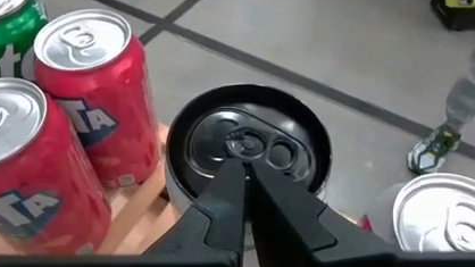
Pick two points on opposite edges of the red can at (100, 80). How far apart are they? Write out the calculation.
Real size ≈ 12.6 cm
Endpoints: (59, 17), (156, 167)
Apparent size = √((156 - 59)² + (167 - 17)²) = 179 px
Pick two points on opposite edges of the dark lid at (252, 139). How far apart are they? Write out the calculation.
Real size ≈ 5.6 cm
Endpoints: (168, 143), (328, 136)
Apparent size = √((328 - 168)² + (143 - 136)²) = 160 px
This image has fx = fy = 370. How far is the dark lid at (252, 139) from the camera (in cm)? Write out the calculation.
Distance = focal length × real size / apparent size = 370 × 5.6 / 160 = 12.9 cm
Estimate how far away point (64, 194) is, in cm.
19.2
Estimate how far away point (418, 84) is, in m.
1.754
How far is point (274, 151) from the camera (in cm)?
12.5
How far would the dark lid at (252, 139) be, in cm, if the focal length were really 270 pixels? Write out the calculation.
Distance = focal length × real size / apparent size = 270 × 5.6 / 160 = 9.4 cm
